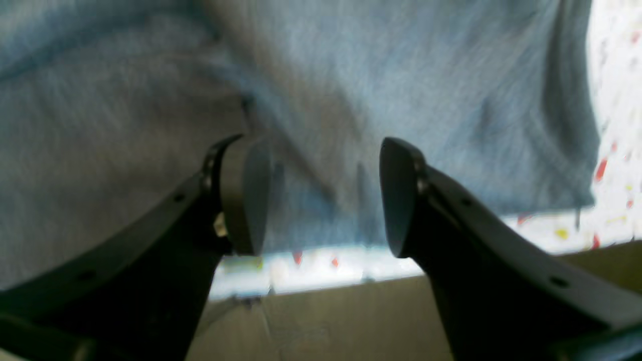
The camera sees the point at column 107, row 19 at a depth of 6.0 inches.
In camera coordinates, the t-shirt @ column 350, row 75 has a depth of 7.2 inches.
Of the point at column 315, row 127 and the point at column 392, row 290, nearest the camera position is the point at column 315, row 127.
